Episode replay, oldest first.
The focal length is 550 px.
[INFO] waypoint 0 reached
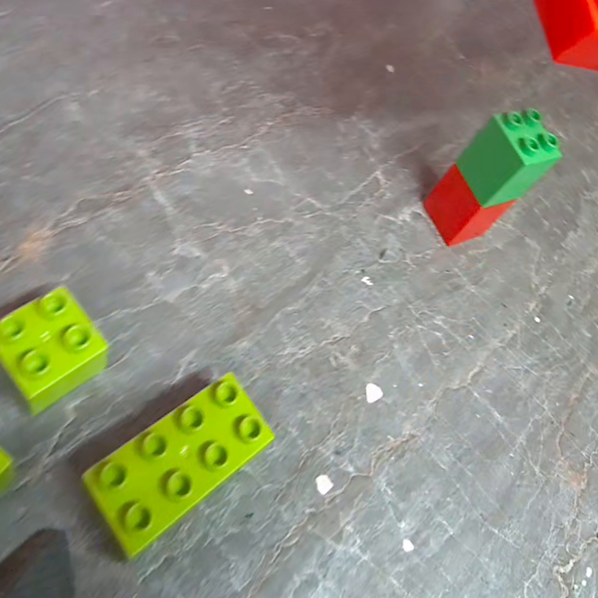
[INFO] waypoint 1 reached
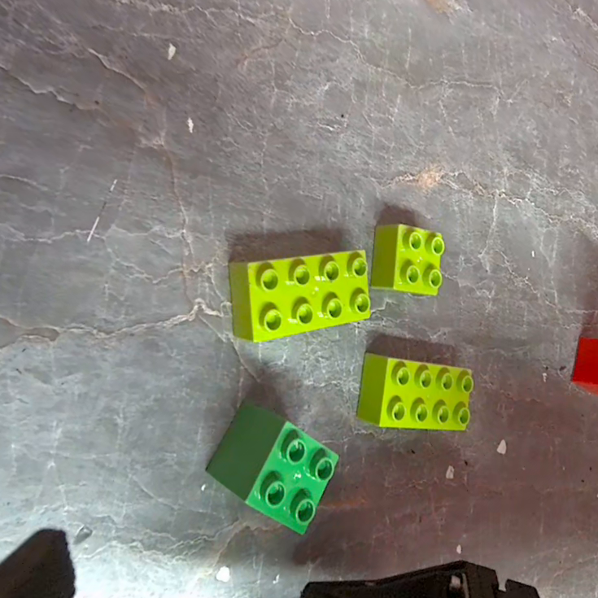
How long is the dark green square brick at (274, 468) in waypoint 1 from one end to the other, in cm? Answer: approximately 4.8 cm
